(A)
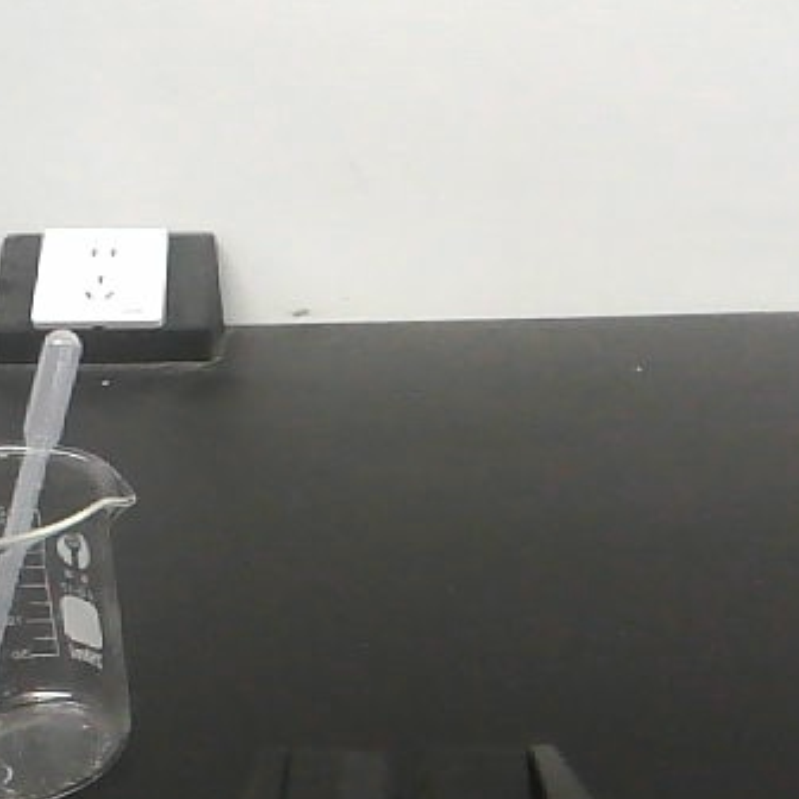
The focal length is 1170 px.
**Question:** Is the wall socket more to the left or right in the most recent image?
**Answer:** left

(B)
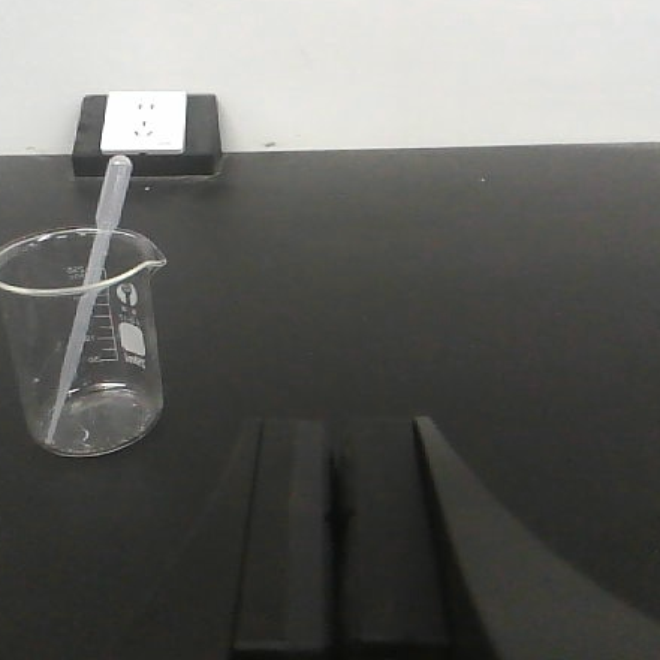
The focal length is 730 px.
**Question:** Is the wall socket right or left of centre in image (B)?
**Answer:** left

